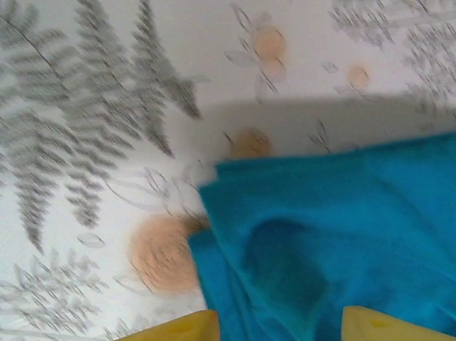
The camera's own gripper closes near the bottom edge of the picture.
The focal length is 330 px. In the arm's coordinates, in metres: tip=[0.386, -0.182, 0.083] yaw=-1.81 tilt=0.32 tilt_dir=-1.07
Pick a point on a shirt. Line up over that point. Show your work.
Shirt: at (399, 212)
Spot straight below the gripper: (253, 262)
Gap right in the image ≈ 0.063 m
Gap up in the image ≈ 0.017 m
Image right, in the arm's axes = (cos(yaw), sin(yaw)) = (cos(-1.81), sin(-1.81)) = (-0.237, -0.972)
Image up, in the arm's axes = (-sin(yaw), cos(yaw)) = (0.972, -0.237)
Move = gap right × image right + gap up × image up = 0.063 × (-0.237, -0.972) + 0.017 × (0.972, -0.237) = (0.002, -0.065) m
New position = tip + move = (0.386, -0.182) + (0.002, -0.065) = (0.388, -0.247) m
Distance to move = √(0.002² + (-0.065)²) = 0.065 m
Lined up before moving (within 0.02 m)? 0.065 ≥ 0.02, so no
